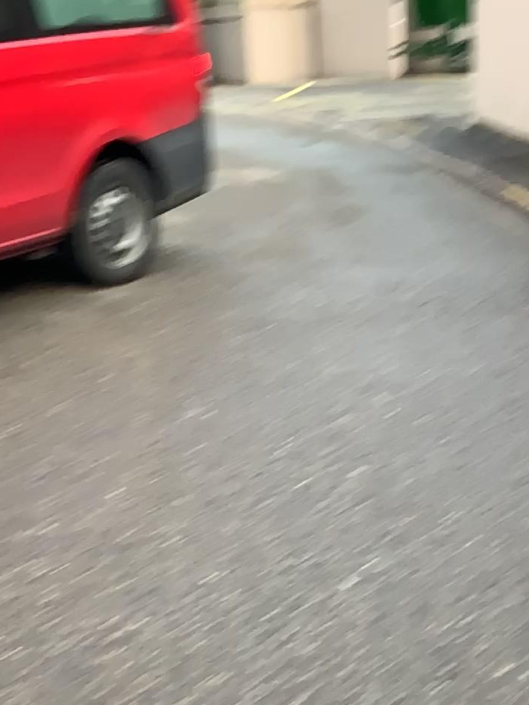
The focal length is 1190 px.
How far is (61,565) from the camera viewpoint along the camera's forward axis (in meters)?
3.12

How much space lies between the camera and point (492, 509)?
3.41 meters

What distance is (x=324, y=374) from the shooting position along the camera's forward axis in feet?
15.8

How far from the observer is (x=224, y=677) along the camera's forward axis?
254cm

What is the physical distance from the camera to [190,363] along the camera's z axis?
502 cm

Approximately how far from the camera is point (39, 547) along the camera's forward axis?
3.23 metres

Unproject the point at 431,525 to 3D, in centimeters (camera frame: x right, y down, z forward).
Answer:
(47, 49, 330)

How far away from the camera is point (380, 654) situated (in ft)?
8.55

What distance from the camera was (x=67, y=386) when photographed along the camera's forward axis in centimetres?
475

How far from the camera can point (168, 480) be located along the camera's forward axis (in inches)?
146
